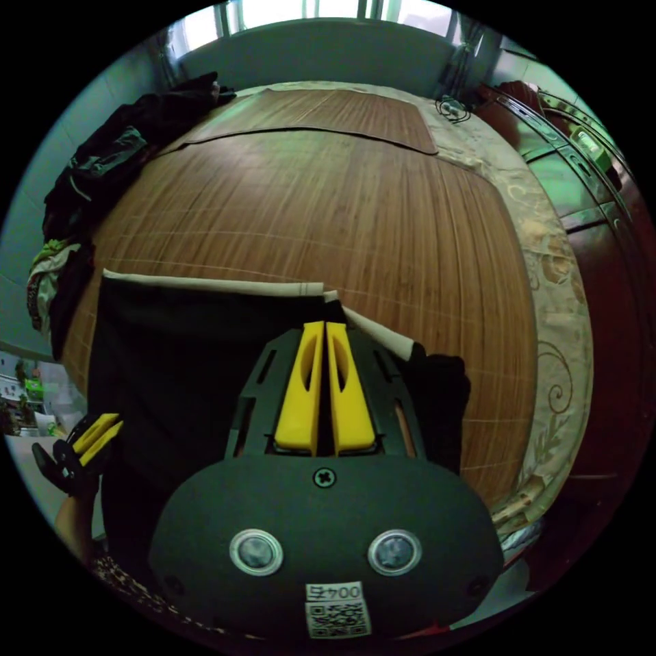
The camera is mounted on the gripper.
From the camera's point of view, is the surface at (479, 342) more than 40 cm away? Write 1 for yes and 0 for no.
0
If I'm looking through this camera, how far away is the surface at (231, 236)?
23.9 cm.
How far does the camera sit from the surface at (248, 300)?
17.1 cm.
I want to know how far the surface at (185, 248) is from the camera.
23.5 cm.
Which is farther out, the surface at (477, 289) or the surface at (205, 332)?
The surface at (477, 289).
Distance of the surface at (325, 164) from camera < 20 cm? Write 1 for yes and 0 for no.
0
